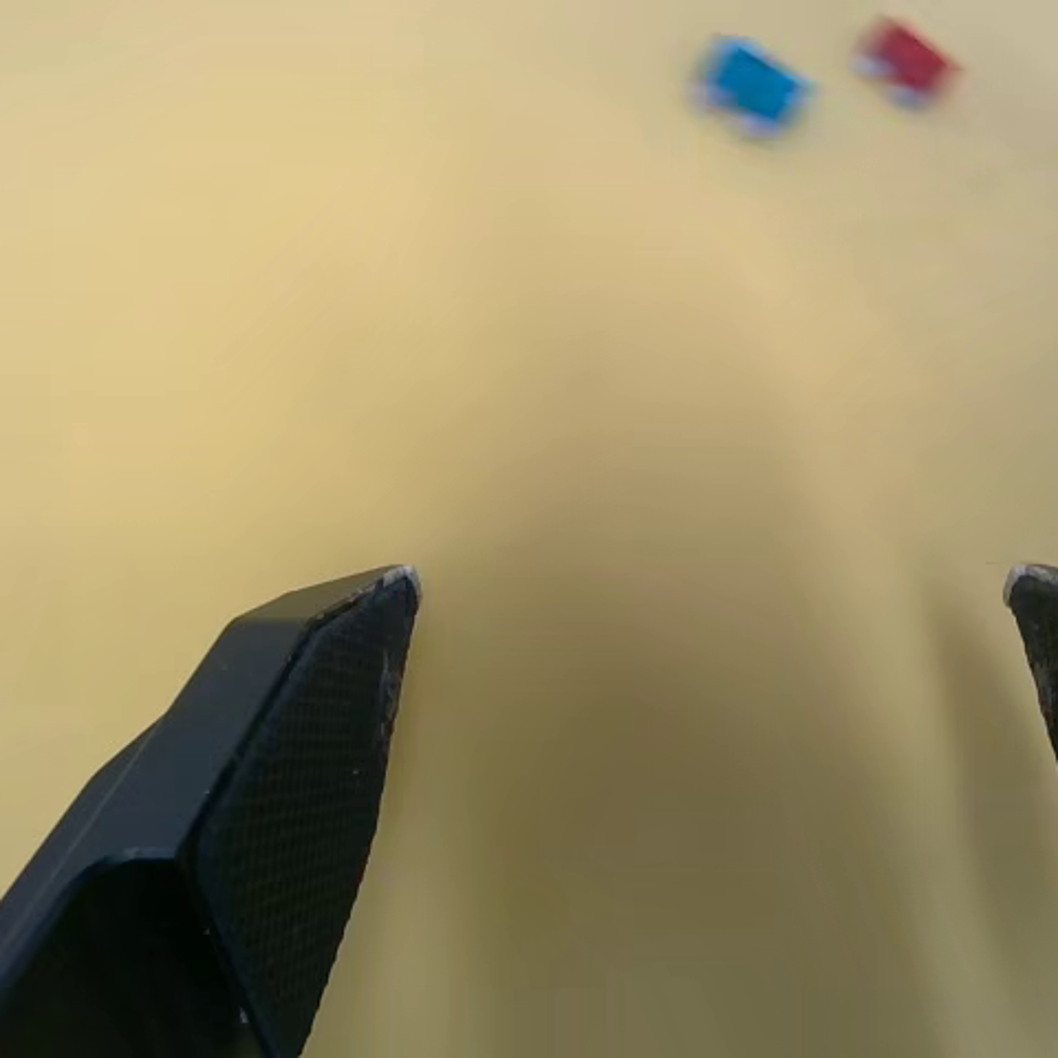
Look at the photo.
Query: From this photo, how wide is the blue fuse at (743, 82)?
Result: 1.2cm
